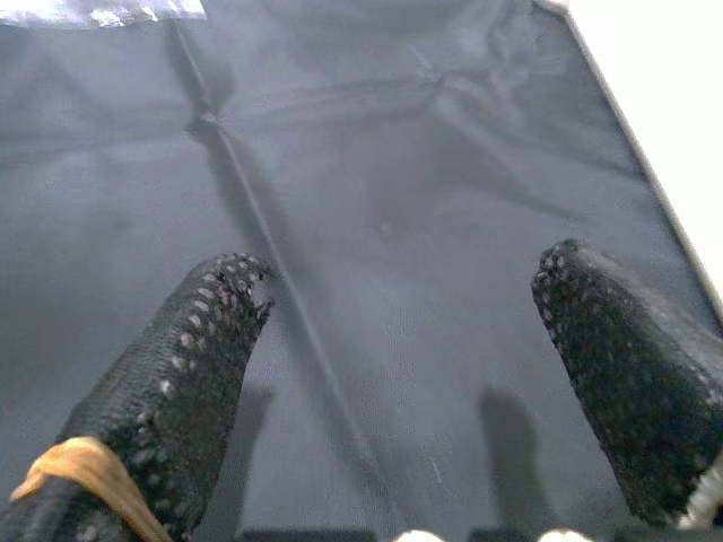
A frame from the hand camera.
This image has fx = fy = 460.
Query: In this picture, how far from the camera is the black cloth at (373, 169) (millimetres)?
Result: Around 215 millimetres.
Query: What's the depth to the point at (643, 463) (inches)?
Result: Roughly 2.6 inches.
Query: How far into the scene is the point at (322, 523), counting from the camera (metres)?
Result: I'd say 0.118 metres.
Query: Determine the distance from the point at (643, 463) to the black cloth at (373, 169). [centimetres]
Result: Straight line: 17.0 centimetres.
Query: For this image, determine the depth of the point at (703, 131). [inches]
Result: Looks like 8.4 inches.
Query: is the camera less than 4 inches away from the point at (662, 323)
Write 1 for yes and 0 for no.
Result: 1
